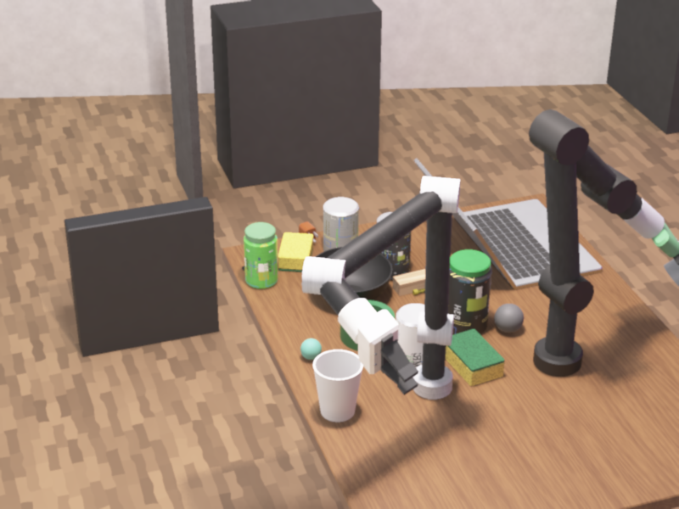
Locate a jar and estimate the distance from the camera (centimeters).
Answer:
(469, 290), 253.4 centimeters

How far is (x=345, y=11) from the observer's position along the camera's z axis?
473.8 cm

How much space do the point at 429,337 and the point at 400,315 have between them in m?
0.12

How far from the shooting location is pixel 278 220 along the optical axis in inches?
187.07

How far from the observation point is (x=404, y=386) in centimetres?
196.6

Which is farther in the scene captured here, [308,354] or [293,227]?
[293,227]

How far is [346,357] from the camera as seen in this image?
238.8 cm

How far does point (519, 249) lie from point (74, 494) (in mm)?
1454

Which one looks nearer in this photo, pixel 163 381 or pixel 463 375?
pixel 463 375

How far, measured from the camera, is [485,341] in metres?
2.52

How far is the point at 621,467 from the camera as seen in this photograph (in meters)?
2.29

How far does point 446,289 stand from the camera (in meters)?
2.31

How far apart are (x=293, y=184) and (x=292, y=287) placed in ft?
7.40

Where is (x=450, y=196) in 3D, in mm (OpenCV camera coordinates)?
(176, -93, 2147)

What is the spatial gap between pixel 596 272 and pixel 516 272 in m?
0.17

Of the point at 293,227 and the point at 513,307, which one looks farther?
the point at 293,227

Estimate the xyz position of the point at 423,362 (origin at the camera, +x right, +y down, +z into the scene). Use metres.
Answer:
(0.152, 0.194, 2.420)

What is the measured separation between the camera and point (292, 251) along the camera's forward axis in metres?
2.79

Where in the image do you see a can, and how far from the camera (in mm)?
(339, 222), 2782 mm
